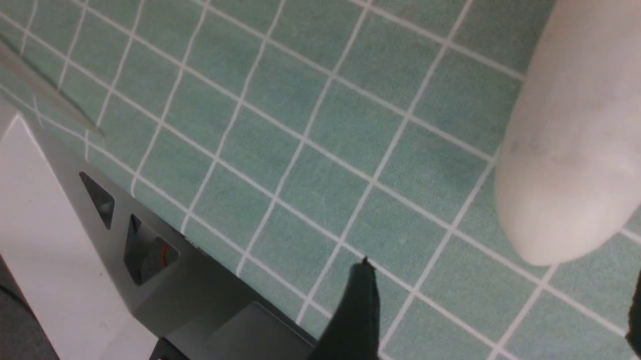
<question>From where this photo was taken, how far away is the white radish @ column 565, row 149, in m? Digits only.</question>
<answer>0.17</answer>
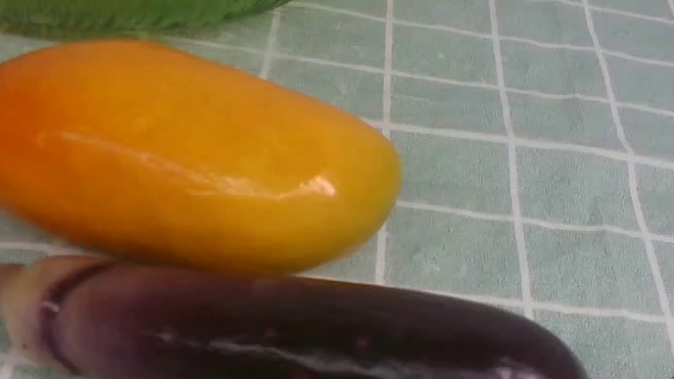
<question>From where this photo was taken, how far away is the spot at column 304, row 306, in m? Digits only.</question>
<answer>0.21</answer>
